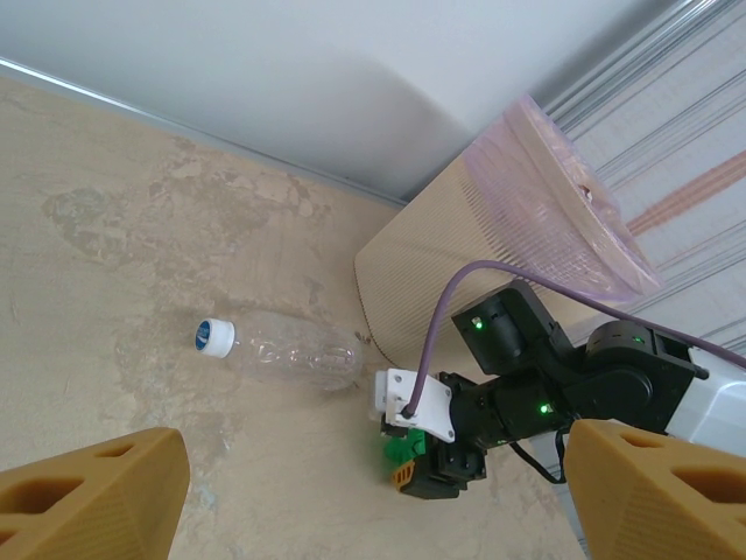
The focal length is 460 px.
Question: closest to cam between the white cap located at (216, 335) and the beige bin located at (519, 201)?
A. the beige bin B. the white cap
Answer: B

